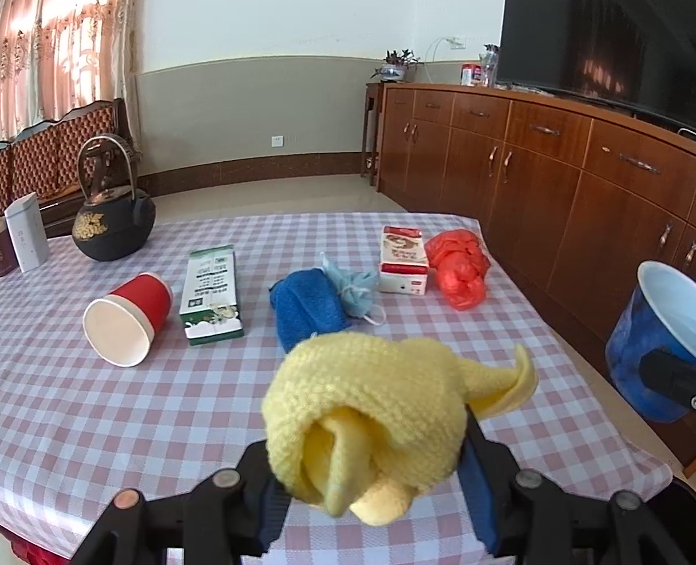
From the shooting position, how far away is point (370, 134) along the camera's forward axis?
95.83 inches

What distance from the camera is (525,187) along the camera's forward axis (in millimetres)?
1109

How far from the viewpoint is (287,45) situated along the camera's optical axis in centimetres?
212.9

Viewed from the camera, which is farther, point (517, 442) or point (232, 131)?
point (232, 131)

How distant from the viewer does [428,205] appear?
1.782 meters

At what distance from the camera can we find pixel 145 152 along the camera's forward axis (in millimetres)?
2194

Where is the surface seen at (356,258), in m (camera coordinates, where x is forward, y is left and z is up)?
(0.446, -0.011, 0.030)

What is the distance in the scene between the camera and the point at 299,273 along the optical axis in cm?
31.5

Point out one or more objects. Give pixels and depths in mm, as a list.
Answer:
- blue cup (667, 339): 102 mm
- yellow cloth (369, 414): 78 mm

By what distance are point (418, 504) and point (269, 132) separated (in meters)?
2.678

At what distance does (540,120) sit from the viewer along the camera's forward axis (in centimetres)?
97.7

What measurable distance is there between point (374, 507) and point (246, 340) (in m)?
0.237

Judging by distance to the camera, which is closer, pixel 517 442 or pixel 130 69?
pixel 517 442

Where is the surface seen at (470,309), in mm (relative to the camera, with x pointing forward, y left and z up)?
(352, -128, -27)

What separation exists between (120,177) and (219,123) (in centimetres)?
80.8

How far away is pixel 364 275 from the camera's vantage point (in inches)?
14.27

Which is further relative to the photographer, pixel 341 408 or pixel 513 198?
pixel 513 198

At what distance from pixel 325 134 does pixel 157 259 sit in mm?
2395
